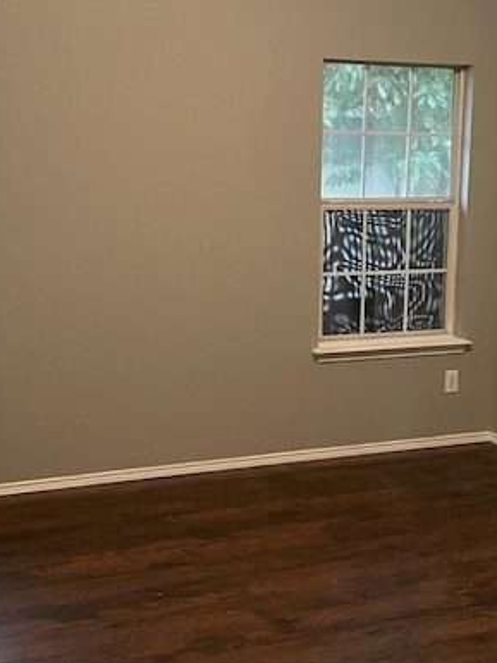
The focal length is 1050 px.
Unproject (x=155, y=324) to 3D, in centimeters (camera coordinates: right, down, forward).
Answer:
(-43, -3, 494)

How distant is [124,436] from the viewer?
4.98 metres

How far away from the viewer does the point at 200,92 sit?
485 cm

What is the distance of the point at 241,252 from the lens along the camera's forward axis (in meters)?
5.04

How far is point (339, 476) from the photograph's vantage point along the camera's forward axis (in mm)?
5100

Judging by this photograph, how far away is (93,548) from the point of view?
4158 mm

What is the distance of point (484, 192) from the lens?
546 centimetres

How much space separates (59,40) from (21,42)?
162mm

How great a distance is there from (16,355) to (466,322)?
2.36 m

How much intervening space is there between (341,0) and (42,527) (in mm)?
2799

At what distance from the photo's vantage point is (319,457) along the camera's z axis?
17.6ft

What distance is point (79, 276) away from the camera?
4.77 metres

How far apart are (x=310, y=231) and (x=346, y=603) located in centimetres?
209

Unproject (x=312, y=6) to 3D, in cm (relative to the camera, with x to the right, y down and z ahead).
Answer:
(30, -154, 500)

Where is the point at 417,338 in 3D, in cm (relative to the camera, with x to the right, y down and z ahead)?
(89, 4, 554)

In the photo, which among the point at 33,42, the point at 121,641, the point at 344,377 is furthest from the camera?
the point at 344,377

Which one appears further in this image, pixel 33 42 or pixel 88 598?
pixel 33 42

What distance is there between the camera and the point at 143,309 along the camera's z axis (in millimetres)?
4903

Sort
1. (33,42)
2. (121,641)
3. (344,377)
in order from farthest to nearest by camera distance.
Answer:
(344,377), (33,42), (121,641)

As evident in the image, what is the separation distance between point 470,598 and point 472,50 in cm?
289

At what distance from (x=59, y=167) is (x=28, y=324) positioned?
704 mm

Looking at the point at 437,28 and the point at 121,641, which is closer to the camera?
the point at 121,641
